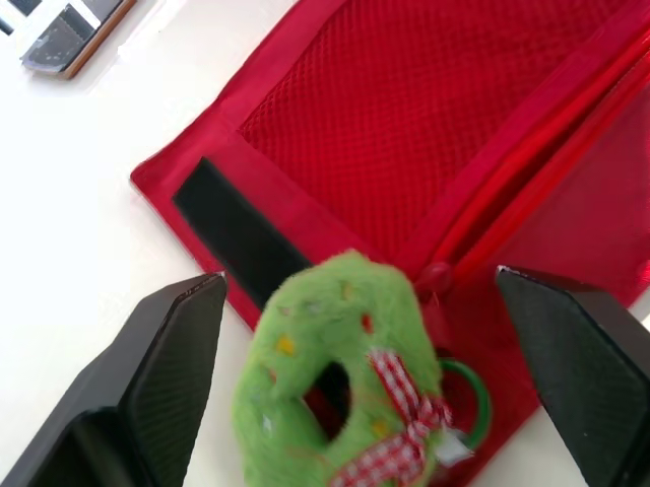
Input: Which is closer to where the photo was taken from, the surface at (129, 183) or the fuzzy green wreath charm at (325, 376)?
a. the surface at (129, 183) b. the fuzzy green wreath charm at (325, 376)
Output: b
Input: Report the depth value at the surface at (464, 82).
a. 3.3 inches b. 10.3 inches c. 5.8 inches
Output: c
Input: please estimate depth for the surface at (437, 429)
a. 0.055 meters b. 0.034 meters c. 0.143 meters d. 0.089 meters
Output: d
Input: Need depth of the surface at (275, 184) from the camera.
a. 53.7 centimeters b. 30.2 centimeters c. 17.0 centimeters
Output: c
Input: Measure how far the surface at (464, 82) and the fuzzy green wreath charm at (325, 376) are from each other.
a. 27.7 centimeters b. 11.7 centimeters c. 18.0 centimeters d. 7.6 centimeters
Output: b
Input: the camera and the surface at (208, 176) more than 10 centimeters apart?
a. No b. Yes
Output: b
